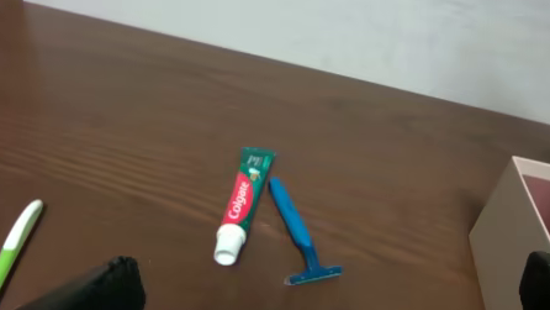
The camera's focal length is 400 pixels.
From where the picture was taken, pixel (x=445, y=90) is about 57.7 centimetres away.
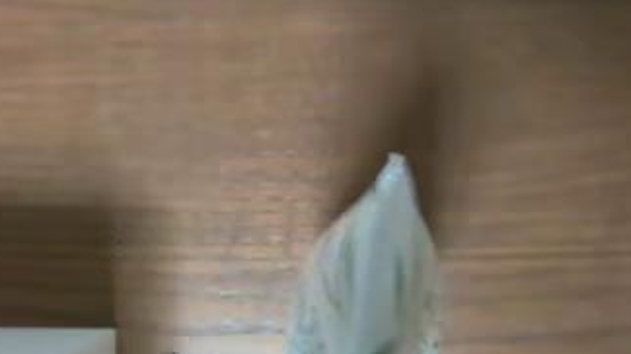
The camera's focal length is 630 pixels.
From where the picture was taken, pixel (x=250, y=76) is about 27.7 centimetres away.
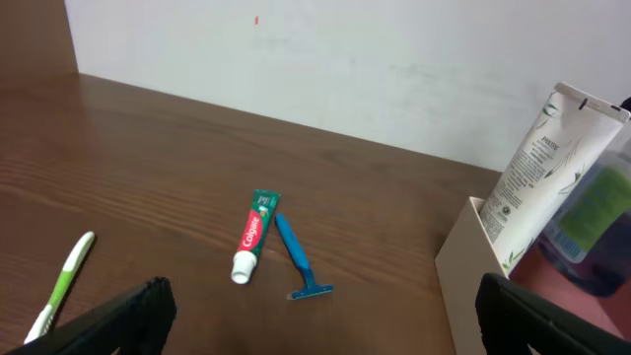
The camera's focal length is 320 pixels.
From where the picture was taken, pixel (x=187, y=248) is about 31.5 centimetres away.
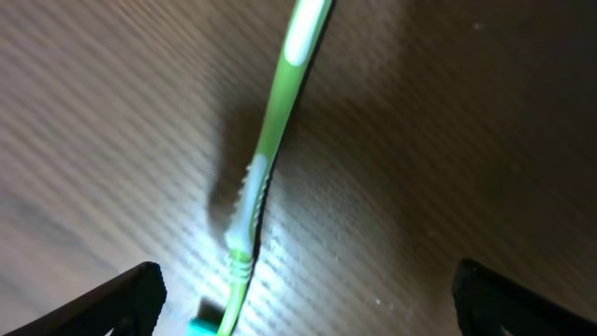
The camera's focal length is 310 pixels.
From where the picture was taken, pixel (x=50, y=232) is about 13.1 centimetres away.
